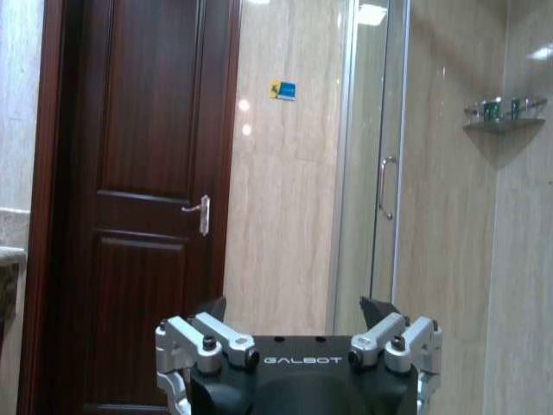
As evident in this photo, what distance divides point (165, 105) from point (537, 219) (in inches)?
69.22

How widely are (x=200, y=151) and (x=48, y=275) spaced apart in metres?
0.75

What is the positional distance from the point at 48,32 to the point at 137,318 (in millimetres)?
1000

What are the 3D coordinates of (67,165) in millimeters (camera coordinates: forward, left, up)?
(1237, 949, 160)

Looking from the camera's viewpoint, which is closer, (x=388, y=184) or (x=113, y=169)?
(x=388, y=184)

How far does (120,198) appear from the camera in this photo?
1.29m

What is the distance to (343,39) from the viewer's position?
4.462 feet

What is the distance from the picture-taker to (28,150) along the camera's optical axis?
1.16 m

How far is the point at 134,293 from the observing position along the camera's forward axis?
1.30 metres

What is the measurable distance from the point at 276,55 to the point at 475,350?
4.928ft

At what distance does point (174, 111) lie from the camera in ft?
4.38

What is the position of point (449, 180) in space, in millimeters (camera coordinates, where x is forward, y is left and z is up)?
(1417, -873, 126)

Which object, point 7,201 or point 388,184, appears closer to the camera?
point 388,184

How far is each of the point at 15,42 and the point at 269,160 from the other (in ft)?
3.70

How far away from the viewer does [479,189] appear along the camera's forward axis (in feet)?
4.73

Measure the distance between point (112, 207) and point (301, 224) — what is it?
882mm

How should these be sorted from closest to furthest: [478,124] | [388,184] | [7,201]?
[388,184], [7,201], [478,124]

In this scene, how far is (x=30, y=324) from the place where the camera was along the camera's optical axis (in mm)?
1142

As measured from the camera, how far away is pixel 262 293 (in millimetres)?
1289

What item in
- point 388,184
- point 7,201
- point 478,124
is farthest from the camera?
point 478,124

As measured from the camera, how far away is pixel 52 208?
3.832ft

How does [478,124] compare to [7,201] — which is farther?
[478,124]

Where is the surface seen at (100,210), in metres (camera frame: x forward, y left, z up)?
(1.280, 0.828, 0.009)
